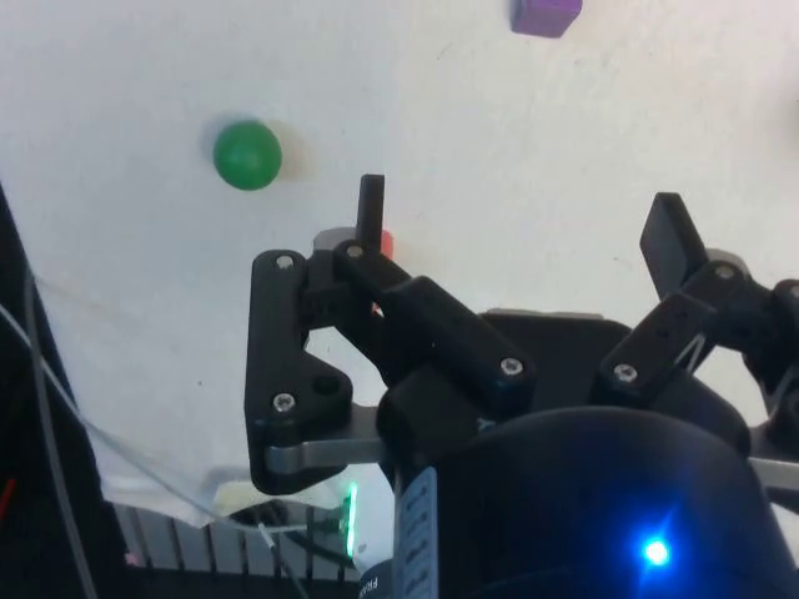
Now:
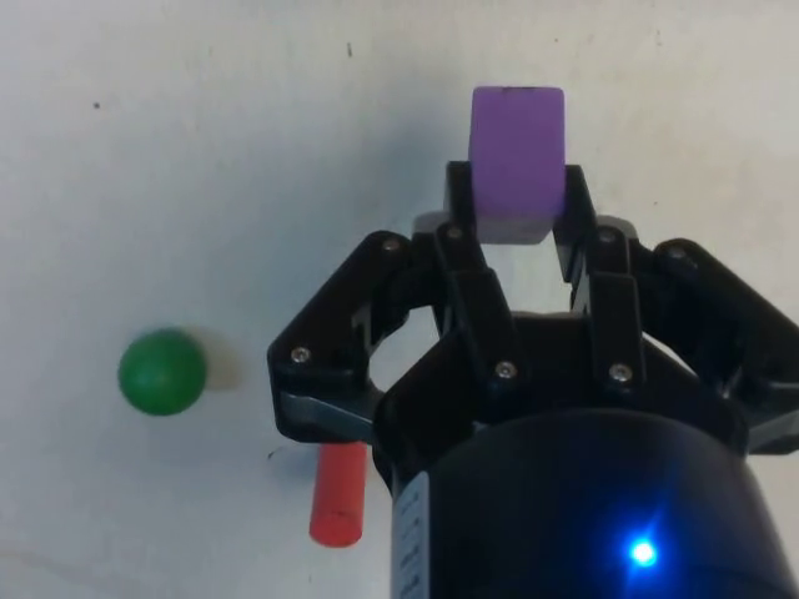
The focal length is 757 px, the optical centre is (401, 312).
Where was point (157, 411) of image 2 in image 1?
[239, 185]
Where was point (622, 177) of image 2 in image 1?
[629, 30]
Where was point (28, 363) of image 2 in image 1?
[131, 139]
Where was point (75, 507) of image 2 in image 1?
[148, 269]
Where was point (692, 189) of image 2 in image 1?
[680, 45]
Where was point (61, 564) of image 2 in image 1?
[127, 319]
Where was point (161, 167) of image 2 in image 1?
out of view
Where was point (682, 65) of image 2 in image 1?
out of view
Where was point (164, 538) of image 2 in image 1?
[216, 303]
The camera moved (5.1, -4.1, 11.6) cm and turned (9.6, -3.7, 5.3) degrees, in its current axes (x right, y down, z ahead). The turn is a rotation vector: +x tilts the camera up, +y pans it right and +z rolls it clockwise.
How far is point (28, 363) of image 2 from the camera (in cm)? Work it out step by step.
Match in image 1: (131, 139)
Lens distortion: small
Without the rotation = (131, 139) rotated by (-9.6, 3.7, -5.3) degrees = (182, 293)
Disparity in x = 182 - 28 = 154 px
Pixels from centre = 182 - 401 = -219 px
Depth = (focal length * move right - pixels from centre * move ahead) / disparity = (757 * 5.1 - (-219) * 11.6) / 154 = (3860.7 - (-2540.4)) / 154 = 6401.1 / 154 = 41.6 cm
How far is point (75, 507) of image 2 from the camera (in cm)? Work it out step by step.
Match in image 1: (148, 269)
Lens distortion: small
Without the rotation = (148, 269) rotated by (-9.6, 3.7, -5.3) degrees = (203, 417)
Disparity in x = 203 - 75 = 128 px
Pixels from centre = 203 - 401 = -198 px
Depth = (focal length * move right - pixels from centre * move ahead) / disparity = (757 * 5.1 - (-198) * 11.6) / 128 = (3860.7 - (-2296.8)) / 128 = 6157.5 / 128 = 48.1 cm
